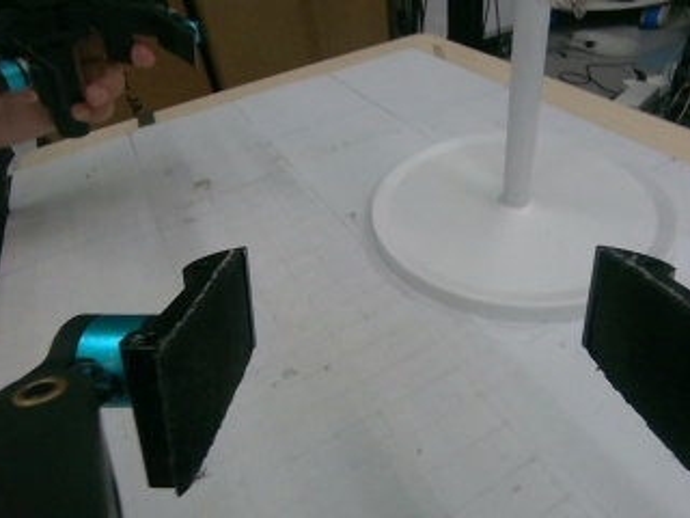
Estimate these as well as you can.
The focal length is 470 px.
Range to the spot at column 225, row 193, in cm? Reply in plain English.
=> The spot at column 225, row 193 is at a depth of 41.5cm.
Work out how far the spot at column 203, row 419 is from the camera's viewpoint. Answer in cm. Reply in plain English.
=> The estimated depth of the spot at column 203, row 419 from the camera is 8.0cm.
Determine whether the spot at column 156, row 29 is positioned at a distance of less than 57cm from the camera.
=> yes
